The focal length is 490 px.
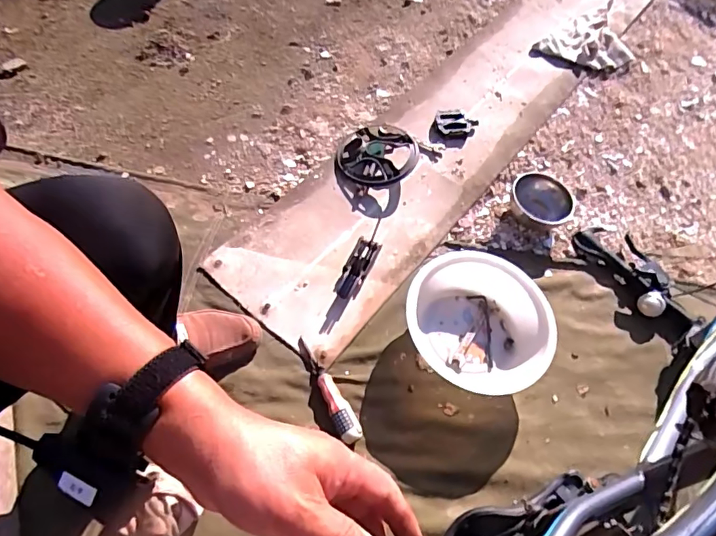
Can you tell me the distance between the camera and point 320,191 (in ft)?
3.344

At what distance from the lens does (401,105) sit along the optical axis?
1.151 metres

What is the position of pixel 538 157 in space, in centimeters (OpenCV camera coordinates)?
(40.6, -24.8, 109.7)

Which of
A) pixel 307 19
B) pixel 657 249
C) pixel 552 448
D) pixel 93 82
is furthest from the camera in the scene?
pixel 307 19

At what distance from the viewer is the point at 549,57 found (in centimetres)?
123.4

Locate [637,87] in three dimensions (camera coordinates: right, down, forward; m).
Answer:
(0.700, -0.454, 1.226)

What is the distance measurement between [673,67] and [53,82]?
1.533 m

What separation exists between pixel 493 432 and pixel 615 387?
0.244m

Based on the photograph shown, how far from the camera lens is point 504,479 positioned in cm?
77.0

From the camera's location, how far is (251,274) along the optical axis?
90.2 centimetres

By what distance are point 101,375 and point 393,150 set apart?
85.5 centimetres

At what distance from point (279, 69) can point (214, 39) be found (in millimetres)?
212

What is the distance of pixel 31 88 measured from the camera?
110.0 centimetres

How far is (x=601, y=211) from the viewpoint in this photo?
1.061 meters

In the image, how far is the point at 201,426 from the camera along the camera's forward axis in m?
0.283

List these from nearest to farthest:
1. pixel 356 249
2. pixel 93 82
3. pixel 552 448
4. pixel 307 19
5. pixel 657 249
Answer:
pixel 552 448 → pixel 356 249 → pixel 657 249 → pixel 93 82 → pixel 307 19

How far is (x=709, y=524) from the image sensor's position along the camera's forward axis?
0.242 m

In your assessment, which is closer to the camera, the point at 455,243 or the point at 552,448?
the point at 552,448

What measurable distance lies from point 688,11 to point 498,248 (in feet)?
3.248

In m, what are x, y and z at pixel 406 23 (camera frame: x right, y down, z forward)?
(0.127, -0.649, 1.294)

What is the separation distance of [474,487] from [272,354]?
0.389 metres

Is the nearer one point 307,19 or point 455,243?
point 455,243

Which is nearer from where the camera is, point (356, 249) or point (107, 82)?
point (356, 249)
